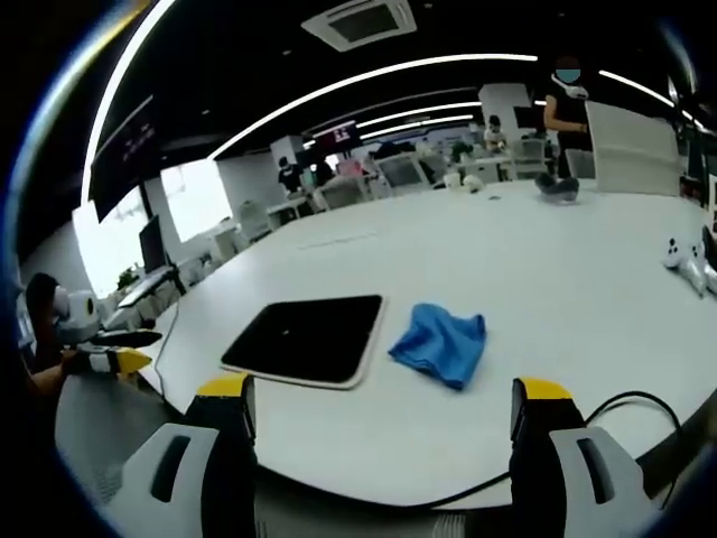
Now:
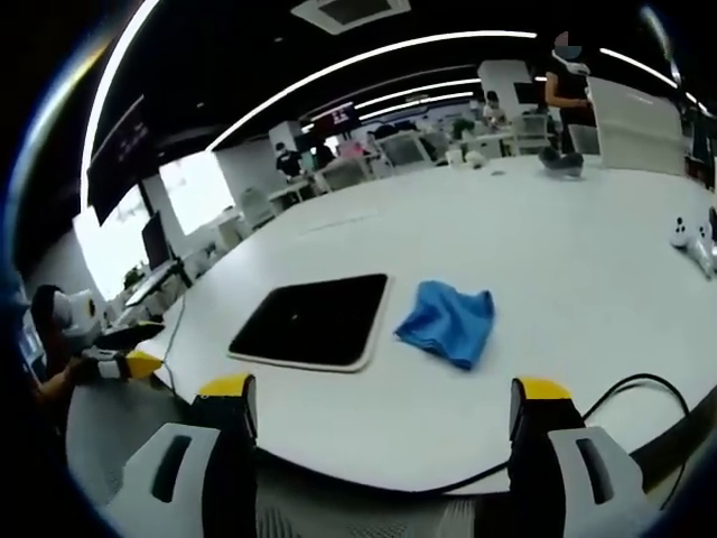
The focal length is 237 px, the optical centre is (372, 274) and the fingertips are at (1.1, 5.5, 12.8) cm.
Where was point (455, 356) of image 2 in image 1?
[448, 377]
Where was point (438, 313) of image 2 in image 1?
[432, 334]
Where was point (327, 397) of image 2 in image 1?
[321, 413]
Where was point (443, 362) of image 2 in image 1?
[436, 382]
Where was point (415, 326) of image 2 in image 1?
[408, 347]
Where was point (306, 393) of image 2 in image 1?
[299, 408]
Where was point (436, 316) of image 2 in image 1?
[430, 338]
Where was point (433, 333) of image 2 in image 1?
[426, 354]
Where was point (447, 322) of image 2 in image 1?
[440, 343]
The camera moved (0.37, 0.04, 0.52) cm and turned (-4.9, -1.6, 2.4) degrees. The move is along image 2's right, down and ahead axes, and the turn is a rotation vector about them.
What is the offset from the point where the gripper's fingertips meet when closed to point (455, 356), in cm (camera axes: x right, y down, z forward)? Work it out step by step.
Match in image 1: (448, 377)
Lens distortion: small
With the camera's turn undone = (448, 377) rotated by (4.9, 1.6, -2.4) degrees = (457, 351)
Disparity in y = 351 - 356 = -5 px, too small to triangulate
Estimated depth ≈ 17.1 cm
Right of the camera ≈ 6.5 cm
Down from the camera ≈ 6.5 cm
Offset = (right, down, depth) - fingertips = (6.5, 6.5, 17.1) - (1.1, 5.5, 12.8) = (5.4, 1.0, 4.3) cm
If I closed now, would that point be between the fingertips? no
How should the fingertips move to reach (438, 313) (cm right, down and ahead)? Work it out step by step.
Match in image 1: (432, 334)
Lens distortion: small
With the camera's turn undone = (432, 334) rotated by (4.9, 1.6, -2.4) degrees = (440, 311)
Disparity in x = 440 - 438 = 2 px, too small to triangulate
Estimated depth ≈ 21.5 cm
Right of the camera ≈ 6.2 cm
Down from the camera ≈ 3.6 cm
Offset = (right, down, depth) - fingertips = (6.2, 3.6, 21.5) - (1.1, 5.5, 12.8) = (5.1, -1.9, 8.7) cm
If I closed now, would that point be between the fingertips? no
